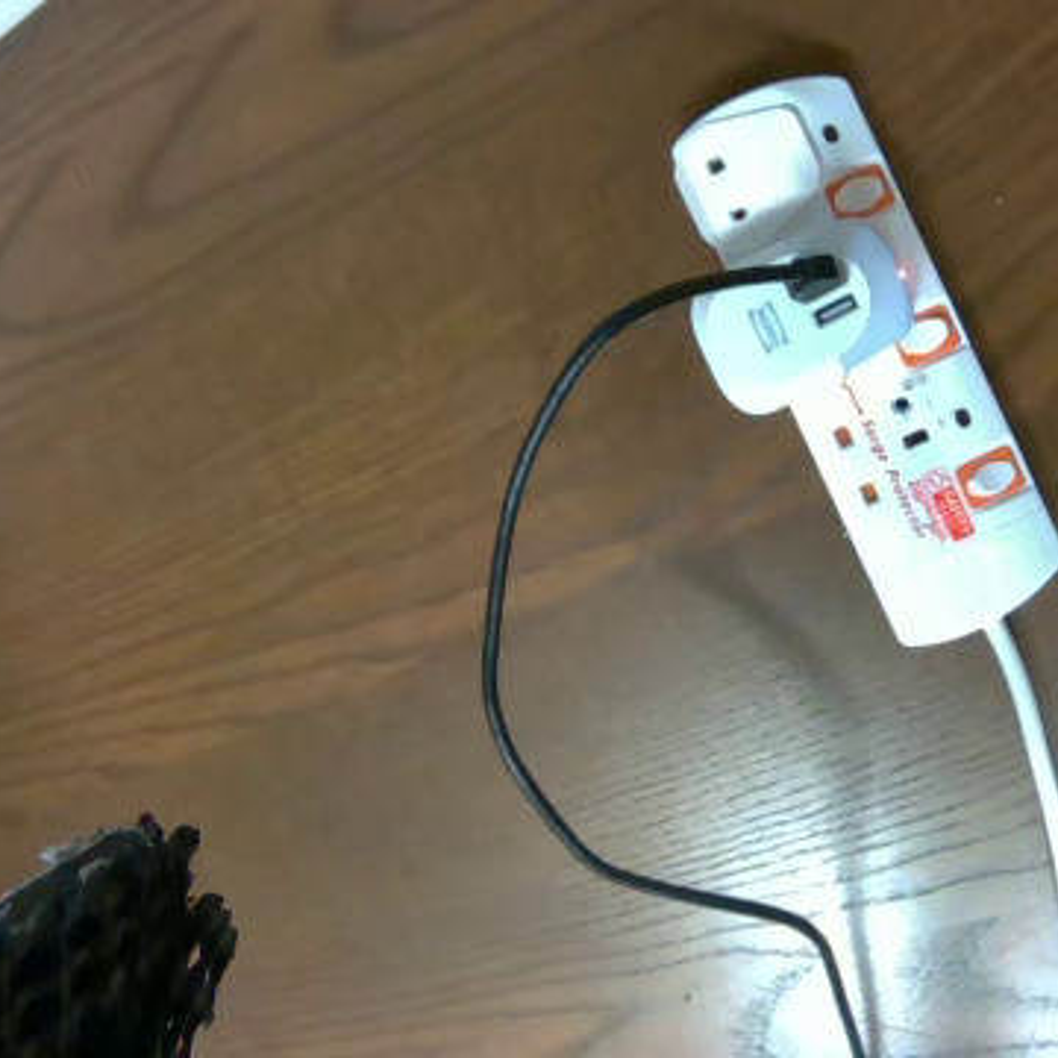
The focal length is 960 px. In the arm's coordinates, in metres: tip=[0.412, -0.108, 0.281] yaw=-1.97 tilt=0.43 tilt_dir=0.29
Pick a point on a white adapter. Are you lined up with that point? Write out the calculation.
White adapter: at (783, 166)
Going straight down, the gripper lands at: (838, 546)
Error right in the picture: about -0.019 m
Error up in the picture: about 0.135 m
Picture right, in the arm's axes = (cos(yaw), sin(yaw)) = (cos(-1.97), sin(-1.97)) = (-0.389, -0.921)
Picture up, in the arm's axes = (-sin(yaw), cos(yaw)) = (0.921, -0.389)
Move = error right * picture right + error up * picture up = -0.019 * (-0.389, -0.921) + 0.135 * (0.921, -0.389) = (0.132, -0.035) m
New position = tip + move = (0.412, -0.108) + (0.132, -0.035) = (0.544, -0.143) m
Length of the move = sqrt(0.132^2 + (-0.035)^2) = 0.137 m
Lined up (within 0.02 m)? 0.137 >= 0.02, so no
